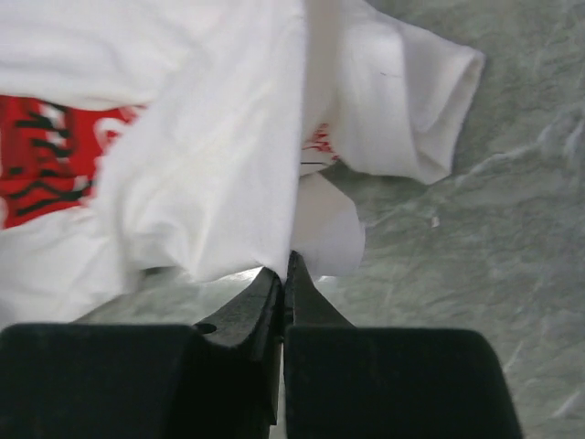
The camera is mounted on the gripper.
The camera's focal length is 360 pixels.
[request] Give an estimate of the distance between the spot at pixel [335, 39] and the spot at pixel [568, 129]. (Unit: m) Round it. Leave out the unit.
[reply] 0.15
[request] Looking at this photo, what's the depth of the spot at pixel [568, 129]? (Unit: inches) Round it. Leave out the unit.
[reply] 8
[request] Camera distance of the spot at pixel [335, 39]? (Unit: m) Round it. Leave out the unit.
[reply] 0.17
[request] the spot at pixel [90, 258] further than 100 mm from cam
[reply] yep
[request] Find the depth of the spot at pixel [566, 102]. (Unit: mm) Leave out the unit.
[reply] 211
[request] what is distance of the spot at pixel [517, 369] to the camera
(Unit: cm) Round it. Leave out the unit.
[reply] 25
